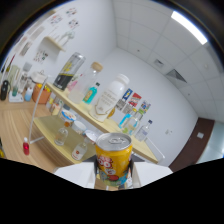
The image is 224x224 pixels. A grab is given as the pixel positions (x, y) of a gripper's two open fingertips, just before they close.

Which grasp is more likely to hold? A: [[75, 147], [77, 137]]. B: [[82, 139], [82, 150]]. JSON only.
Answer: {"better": "B", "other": "misses"}

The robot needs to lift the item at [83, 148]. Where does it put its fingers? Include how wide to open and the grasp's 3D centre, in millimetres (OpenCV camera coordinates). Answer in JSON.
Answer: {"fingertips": [[77, 141], [89, 149]], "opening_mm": 48, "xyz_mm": [-93, 108, 260]}

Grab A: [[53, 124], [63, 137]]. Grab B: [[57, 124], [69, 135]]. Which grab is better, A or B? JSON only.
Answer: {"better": "B", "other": "misses"}

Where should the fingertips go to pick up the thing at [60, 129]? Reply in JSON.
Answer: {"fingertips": [[57, 124], [71, 135]]}

